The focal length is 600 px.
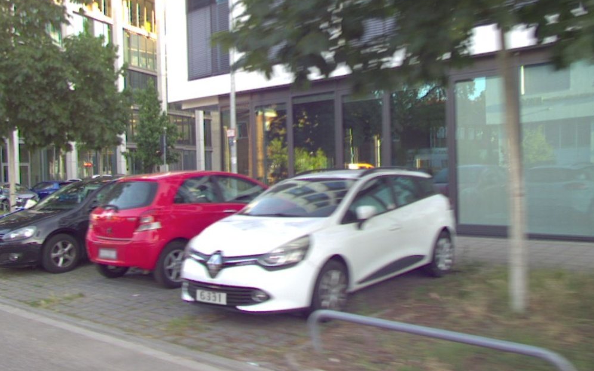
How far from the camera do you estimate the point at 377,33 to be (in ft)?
17.9

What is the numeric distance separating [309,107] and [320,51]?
14.6 meters

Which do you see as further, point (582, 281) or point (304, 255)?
point (582, 281)

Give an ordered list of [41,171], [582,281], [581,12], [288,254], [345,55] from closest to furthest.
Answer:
[581,12], [345,55], [288,254], [582,281], [41,171]

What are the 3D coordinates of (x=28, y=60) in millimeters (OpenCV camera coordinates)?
(-5166, -2328, 11179)

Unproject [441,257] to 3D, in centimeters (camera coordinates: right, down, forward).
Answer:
(187, 90, 784)

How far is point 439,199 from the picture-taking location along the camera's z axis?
26.1 ft

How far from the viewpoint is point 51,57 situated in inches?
450

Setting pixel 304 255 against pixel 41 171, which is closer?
pixel 304 255

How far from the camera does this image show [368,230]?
6.40 m

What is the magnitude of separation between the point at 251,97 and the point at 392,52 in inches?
399

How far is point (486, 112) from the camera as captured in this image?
37.8 meters

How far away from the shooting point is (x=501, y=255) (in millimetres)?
9154

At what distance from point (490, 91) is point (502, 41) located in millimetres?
34267

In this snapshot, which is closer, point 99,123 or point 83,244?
point 83,244

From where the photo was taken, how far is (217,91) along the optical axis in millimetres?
15472

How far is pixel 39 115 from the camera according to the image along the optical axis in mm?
11347

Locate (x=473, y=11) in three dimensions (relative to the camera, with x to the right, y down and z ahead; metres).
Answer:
(1.15, -1.11, 3.95)

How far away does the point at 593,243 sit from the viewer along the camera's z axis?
10080 mm

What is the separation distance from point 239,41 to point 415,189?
11.9 ft

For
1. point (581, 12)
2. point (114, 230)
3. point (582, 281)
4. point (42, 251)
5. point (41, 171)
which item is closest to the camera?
point (581, 12)

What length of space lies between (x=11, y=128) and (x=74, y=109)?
1.25 meters

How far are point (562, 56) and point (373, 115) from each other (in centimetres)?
1580
